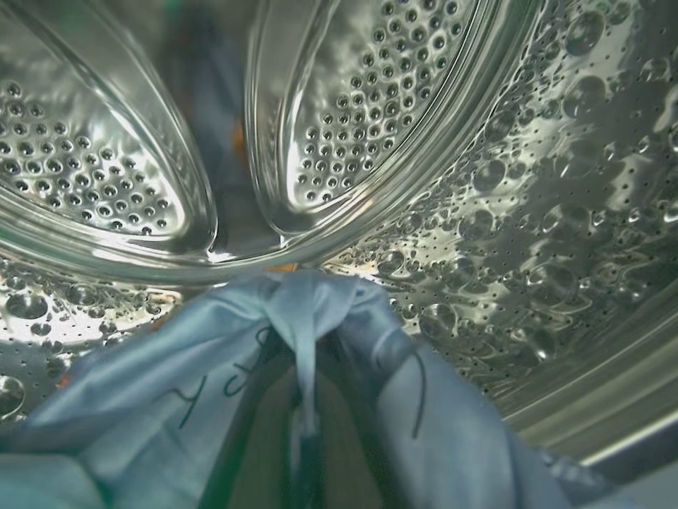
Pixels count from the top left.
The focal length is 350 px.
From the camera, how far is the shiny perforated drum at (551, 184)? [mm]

Estimated at 250 millimetres.

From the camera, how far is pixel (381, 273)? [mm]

Estimated at 309 millimetres.

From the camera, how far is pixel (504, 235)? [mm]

Estimated at 264 millimetres.

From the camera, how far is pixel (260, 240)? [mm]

Estimated at 353 millimetres.

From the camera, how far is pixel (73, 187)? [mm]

Estimated at 278 millimetres.

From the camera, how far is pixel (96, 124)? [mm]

Estimated at 257 millimetres.

